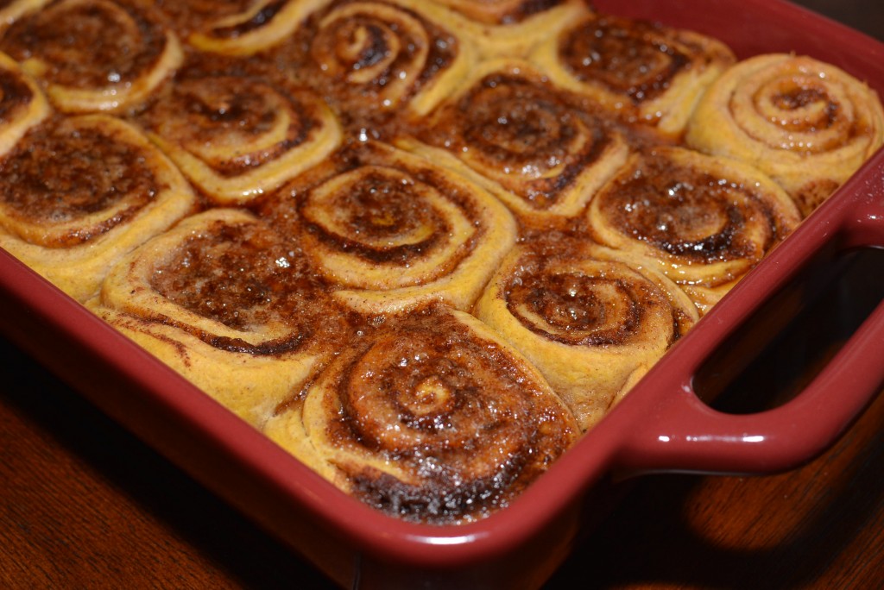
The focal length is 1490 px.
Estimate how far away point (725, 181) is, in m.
0.428
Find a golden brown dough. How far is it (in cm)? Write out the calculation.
Position in the image: (427, 420)
Endpoints: (273, 417), (576, 423)
Apparent span = √((576 − 273)² + (423 − 417)²) = 303 px
Physical span ≈ 7.2 cm
Depth = focal length × physical span ÷ apparent span = 1490 × 7.2 ÷ 303 = 35.4 cm
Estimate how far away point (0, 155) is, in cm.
43.0
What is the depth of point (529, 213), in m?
0.424
